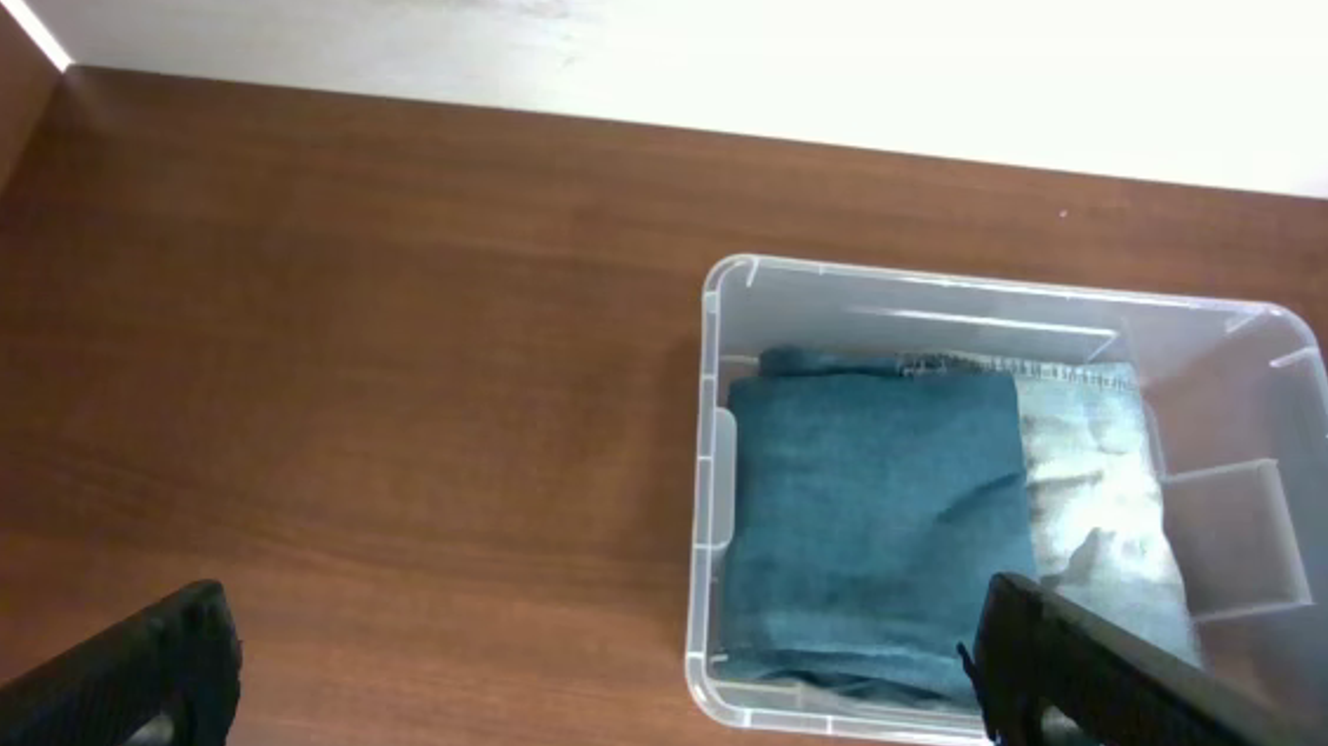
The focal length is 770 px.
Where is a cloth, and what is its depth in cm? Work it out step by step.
Position in the image: (881, 514)
Opposite edges: (736, 522), (1030, 538)
Size in the image = √((1030 - 736)² + (538 - 522)²) = 294 px
Actual size ≈ 18.3 cm
Depth = focal length · actual size / size in the image = 770 · 18.3 / 294 = 47.9 cm
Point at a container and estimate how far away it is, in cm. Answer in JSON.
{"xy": [1249, 434], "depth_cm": 51.0}
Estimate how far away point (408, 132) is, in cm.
69.5
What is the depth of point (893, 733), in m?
0.392
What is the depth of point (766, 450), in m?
0.502
